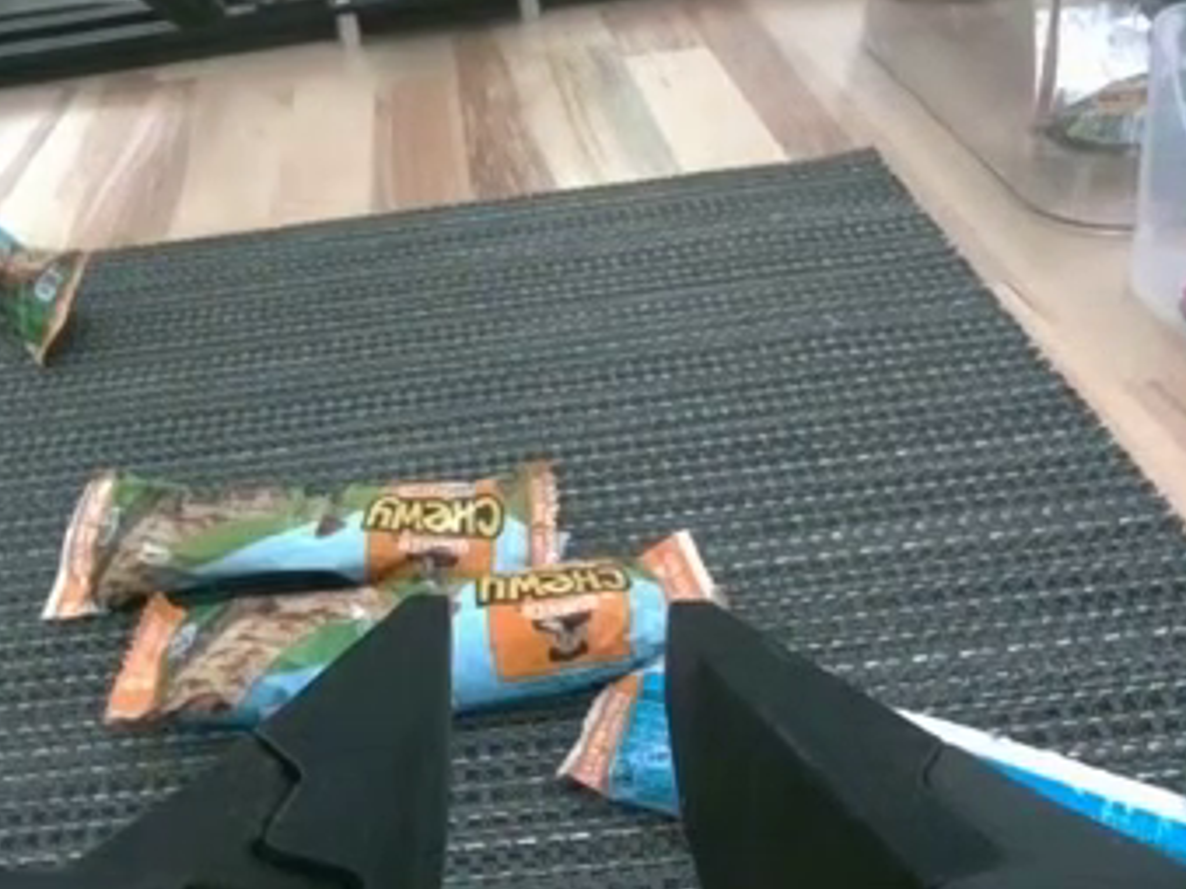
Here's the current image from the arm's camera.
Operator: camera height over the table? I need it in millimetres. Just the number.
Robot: 198
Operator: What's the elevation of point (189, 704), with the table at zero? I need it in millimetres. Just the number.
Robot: 18
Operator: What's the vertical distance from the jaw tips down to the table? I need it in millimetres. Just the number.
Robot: 119
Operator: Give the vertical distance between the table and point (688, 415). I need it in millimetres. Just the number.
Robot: 0
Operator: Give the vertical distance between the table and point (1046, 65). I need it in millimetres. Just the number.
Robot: 57
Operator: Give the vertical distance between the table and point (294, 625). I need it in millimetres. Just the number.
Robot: 21
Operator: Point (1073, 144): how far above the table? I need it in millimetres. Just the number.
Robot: 30
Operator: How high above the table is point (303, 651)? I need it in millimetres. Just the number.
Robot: 20
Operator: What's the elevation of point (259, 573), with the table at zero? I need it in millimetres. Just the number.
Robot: 17
